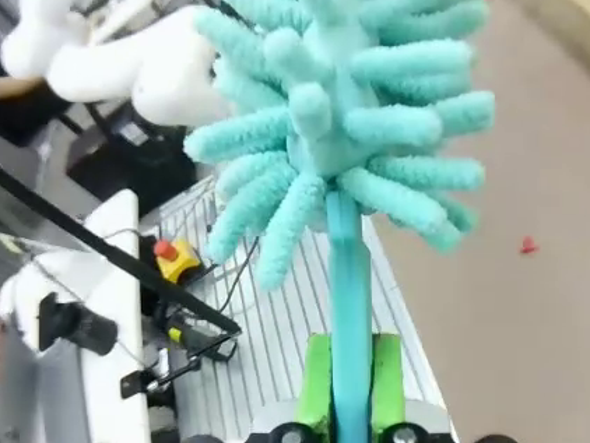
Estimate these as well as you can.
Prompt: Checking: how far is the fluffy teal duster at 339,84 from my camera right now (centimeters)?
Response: 10.0

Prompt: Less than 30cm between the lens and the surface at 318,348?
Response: Yes.

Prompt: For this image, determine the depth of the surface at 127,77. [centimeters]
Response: 86.9

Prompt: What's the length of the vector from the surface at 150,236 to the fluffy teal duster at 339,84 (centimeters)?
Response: 114.0

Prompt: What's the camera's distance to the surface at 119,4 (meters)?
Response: 2.299

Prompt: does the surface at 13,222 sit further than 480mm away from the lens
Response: Yes.

